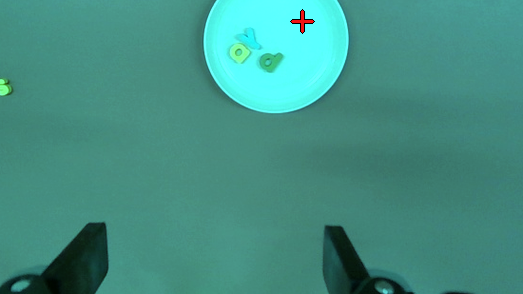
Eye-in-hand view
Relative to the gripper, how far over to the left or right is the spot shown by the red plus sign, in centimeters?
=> right 9.8 cm
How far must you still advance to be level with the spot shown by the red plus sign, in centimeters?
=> approximately 36.9 cm
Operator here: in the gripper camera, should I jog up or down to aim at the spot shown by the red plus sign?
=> up
